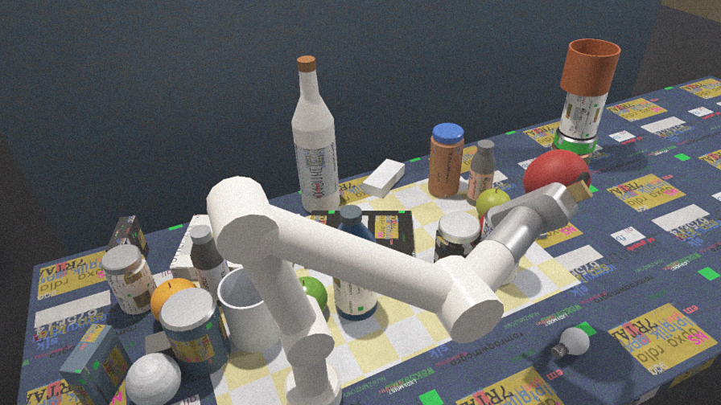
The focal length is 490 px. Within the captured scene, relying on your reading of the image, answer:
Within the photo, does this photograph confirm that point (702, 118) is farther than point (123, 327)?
Yes

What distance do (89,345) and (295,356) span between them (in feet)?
0.948

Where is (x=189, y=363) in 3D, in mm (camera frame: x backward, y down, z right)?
(-669, 219, -233)

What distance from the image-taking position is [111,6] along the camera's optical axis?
910mm

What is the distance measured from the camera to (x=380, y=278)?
0.442 metres

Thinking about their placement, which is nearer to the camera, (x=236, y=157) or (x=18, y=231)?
(x=236, y=157)

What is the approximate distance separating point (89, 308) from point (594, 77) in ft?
3.178

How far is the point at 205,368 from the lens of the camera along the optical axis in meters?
0.679

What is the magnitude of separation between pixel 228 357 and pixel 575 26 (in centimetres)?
128.7

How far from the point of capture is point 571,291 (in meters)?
0.792

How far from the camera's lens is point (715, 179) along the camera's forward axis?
101.4cm

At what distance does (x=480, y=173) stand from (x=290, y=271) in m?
0.532

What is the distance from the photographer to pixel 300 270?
850 mm

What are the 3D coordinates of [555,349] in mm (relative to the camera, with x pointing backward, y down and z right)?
(-677, 202, 269)

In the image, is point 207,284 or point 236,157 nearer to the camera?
point 207,284

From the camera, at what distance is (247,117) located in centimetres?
114.5

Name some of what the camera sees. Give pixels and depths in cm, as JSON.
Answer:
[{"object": "box", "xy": [96, 366], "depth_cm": 63.3}, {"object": "can", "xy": [581, 116], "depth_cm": 98.8}, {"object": "bottle", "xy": [481, 171], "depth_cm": 91.8}, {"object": "ball", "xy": [153, 379], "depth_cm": 62.3}]

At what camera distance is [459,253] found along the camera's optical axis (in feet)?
2.532
